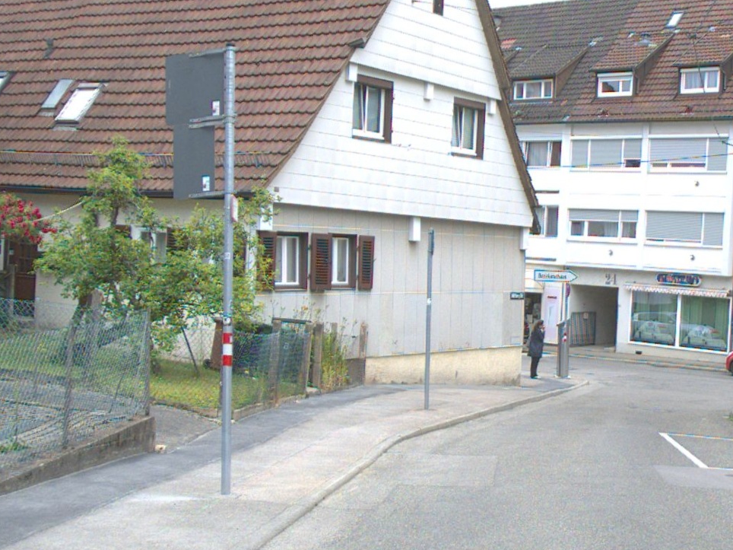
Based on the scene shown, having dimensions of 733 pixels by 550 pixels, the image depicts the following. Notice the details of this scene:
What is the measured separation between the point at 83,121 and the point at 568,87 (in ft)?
98.7

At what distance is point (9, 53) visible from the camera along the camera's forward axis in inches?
1238

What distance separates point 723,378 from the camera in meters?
40.7

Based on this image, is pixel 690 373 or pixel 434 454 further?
pixel 690 373

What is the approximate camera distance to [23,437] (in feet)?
39.0

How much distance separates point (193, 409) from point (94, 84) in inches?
542

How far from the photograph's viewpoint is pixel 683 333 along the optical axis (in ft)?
158

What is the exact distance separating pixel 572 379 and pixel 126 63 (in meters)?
16.3

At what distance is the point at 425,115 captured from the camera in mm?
26417

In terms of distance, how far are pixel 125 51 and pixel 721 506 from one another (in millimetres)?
20817

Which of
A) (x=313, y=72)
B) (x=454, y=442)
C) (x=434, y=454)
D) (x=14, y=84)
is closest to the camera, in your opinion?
(x=434, y=454)

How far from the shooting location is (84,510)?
30.8 feet

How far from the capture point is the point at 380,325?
84.7ft

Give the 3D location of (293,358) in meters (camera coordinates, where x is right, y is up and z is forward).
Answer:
(-1.17, -1.28, 19.93)

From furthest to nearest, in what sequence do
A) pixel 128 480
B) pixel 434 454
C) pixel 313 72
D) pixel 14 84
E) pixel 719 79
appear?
pixel 719 79 > pixel 14 84 > pixel 313 72 > pixel 434 454 > pixel 128 480

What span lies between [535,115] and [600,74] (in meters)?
3.52

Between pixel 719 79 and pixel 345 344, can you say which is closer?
pixel 345 344

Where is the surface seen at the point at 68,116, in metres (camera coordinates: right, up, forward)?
(-6.50, 3.29, 28.03)

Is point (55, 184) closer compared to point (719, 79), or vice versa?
point (55, 184)

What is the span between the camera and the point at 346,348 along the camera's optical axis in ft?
81.4

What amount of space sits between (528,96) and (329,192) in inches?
1262

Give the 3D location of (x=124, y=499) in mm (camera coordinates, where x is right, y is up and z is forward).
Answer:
(-1948, -1729, 10122)

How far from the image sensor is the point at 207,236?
19828 millimetres
